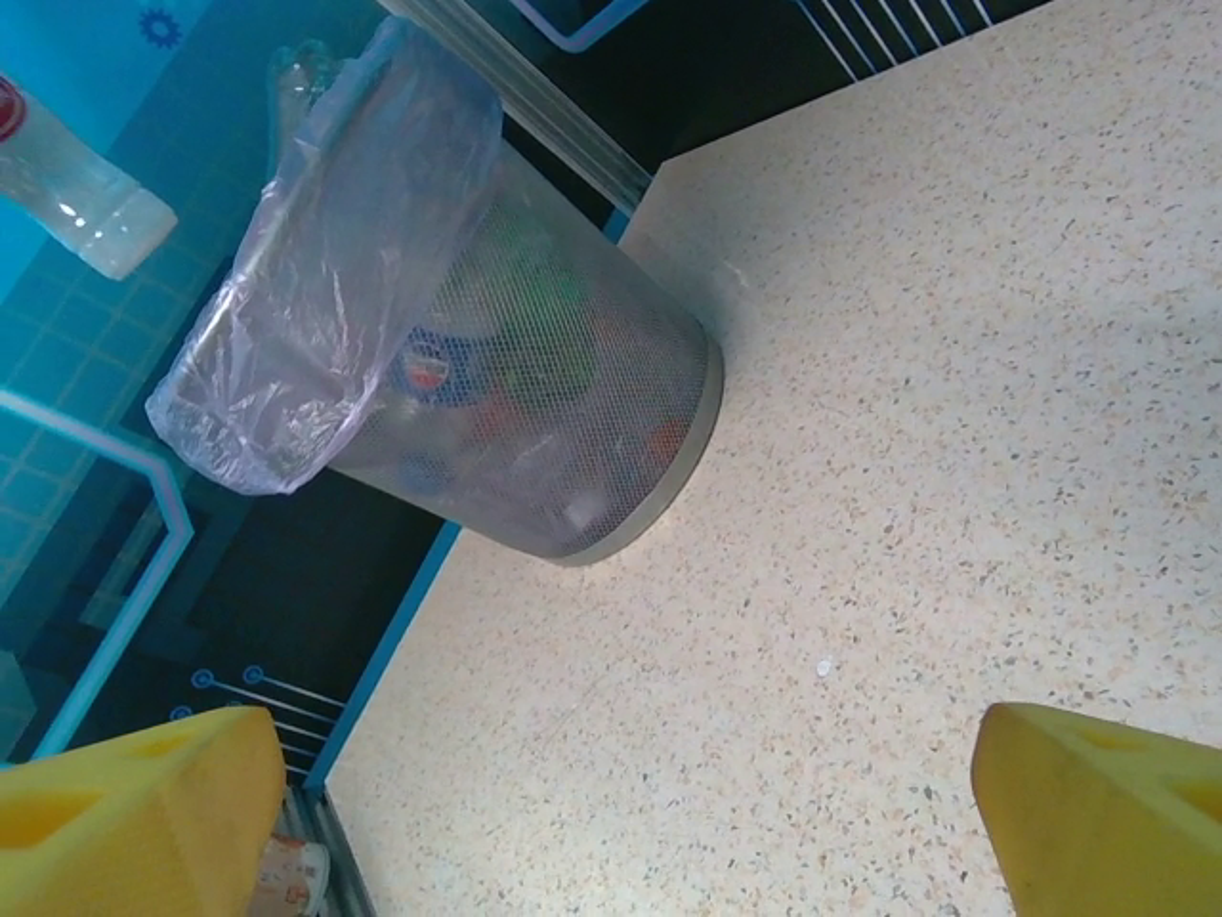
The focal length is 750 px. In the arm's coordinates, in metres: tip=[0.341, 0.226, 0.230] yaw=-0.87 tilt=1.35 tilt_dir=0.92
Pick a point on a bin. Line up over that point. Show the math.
Bin: at (516, 411)
Going straight down, the gripper lands: below the image
Gap right in the image ≈ -0.173 m
Gap up in the image ≈ 0.286 m
Image right, in the arm's axes = (cos(yaw), sin(yaw)) = (cos(-0.87), sin(-0.87)) = (0.645, -0.764)
Image up, in the arm's axes = (-sin(yaw), cos(yaw)) = (0.764, 0.645)
Move = gap right · image right + gap up · image up = -0.173 · (0.645, -0.764) + 0.286 · (0.764, 0.645) = (0.107, 0.317) m
Goal = tip + move = (0.341, 0.226) + (0.107, 0.317) = (0.448, 0.543) m
Length of the move = √(0.107² + 0.317²) = 0.335 m
Lined up before moving (within 0.02 m)? 0.335 ≥ 0.02, so no
